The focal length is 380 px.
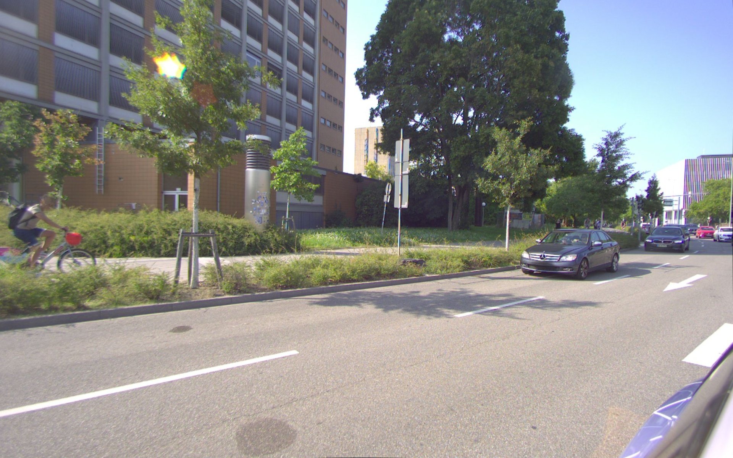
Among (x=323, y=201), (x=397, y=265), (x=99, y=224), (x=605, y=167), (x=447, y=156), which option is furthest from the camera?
(x=323, y=201)

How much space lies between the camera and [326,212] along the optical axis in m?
30.4

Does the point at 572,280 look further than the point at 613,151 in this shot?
No

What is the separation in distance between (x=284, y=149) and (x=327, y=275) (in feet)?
35.3

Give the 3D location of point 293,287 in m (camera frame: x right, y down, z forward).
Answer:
(-1.47, 1.29, 8.14)

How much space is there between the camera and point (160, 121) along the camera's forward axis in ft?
22.4

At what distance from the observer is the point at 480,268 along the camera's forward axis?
11946 millimetres

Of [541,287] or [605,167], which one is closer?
[541,287]

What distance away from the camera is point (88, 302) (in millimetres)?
6447

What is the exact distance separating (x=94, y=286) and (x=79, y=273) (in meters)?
0.35

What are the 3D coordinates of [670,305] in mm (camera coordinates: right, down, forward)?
(5837, 1470, 7150)

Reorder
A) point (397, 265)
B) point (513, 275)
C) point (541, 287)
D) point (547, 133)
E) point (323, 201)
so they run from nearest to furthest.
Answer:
point (541, 287) → point (397, 265) → point (513, 275) → point (547, 133) → point (323, 201)

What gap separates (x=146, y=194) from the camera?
68.4 ft

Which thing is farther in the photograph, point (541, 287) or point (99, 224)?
point (99, 224)

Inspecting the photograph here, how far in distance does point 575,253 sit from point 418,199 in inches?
1112

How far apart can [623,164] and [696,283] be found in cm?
1378

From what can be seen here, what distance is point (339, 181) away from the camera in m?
32.0

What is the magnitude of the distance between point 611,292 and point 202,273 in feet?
29.7

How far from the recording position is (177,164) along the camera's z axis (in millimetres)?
7333

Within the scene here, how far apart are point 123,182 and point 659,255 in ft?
93.4

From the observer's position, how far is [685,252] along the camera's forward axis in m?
20.3

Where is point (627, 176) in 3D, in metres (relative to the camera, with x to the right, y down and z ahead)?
(15.63, -2.74, 22.25)

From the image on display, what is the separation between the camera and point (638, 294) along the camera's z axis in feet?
27.1
